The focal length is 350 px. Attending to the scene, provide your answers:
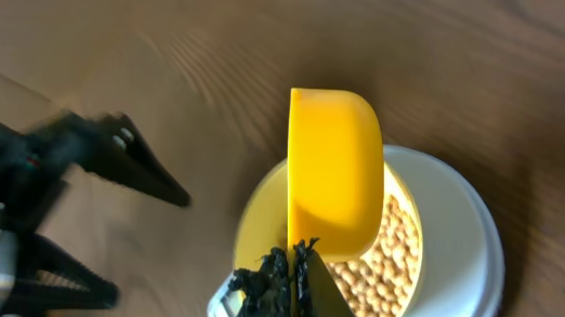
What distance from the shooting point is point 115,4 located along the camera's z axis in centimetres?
77.6

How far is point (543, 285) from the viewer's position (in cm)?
19.9

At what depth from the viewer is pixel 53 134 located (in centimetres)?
19.0

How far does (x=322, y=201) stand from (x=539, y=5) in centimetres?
27.2

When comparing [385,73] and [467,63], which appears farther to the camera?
[385,73]

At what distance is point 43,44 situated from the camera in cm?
75.1

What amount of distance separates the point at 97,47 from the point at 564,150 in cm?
87.4

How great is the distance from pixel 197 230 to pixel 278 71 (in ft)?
0.662

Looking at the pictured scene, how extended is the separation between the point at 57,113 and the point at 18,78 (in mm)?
104

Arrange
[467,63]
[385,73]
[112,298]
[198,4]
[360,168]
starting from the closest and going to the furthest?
[360,168] < [112,298] < [467,63] < [385,73] < [198,4]

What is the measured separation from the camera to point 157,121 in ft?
1.725

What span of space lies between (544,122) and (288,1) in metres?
0.335

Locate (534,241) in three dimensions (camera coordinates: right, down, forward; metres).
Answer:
(0.151, 0.050, 0.209)

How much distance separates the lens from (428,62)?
30.0 cm

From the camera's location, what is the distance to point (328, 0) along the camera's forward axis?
1.349 ft

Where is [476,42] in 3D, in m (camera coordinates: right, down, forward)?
(0.157, -0.094, 0.282)

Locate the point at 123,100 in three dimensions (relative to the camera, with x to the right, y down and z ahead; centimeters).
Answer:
(-28.5, -10.5, 62.7)

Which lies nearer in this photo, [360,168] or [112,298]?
[360,168]

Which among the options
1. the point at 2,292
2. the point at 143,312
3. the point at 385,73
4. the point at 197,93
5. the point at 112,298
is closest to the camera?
the point at 2,292

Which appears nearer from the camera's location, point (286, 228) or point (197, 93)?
point (286, 228)

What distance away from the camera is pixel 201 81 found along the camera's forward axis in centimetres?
50.0

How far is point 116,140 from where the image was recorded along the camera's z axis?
20.2 cm

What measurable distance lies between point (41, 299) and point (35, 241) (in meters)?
0.045
